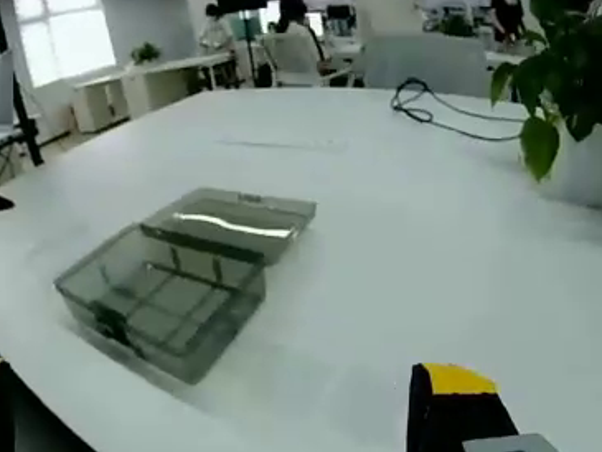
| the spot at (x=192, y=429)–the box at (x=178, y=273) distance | 7 in |
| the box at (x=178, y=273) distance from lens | 13 in |
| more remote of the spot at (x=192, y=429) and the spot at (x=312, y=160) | The spot at (x=312, y=160) |
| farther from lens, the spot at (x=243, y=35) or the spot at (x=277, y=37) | The spot at (x=243, y=35) |
